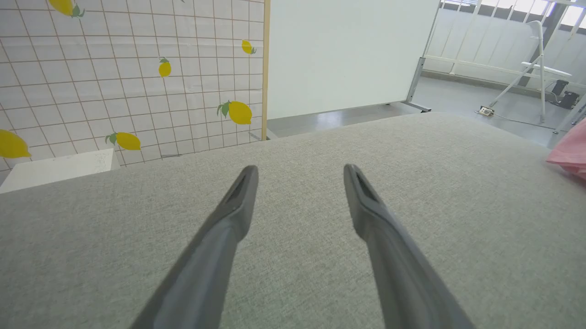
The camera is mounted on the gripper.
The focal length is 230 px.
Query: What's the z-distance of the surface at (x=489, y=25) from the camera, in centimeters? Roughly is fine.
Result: 259
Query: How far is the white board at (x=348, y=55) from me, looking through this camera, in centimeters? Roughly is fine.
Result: 110
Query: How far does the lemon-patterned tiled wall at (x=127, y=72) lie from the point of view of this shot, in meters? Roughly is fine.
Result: 0.56
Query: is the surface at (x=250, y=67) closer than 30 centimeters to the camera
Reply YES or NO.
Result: NO
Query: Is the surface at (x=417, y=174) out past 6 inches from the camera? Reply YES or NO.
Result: YES
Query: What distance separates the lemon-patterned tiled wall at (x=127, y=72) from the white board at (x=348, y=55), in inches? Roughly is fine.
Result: 36
